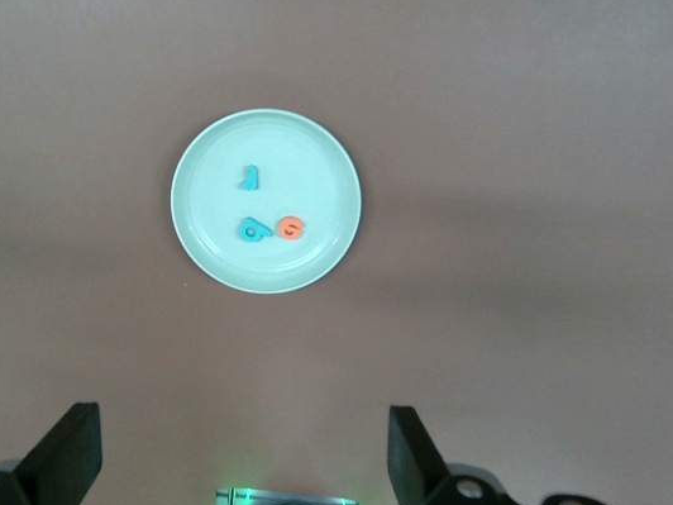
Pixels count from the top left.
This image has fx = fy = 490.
L/R of the green plate located at (214, 161) w.r.t. gripper = left
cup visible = nope
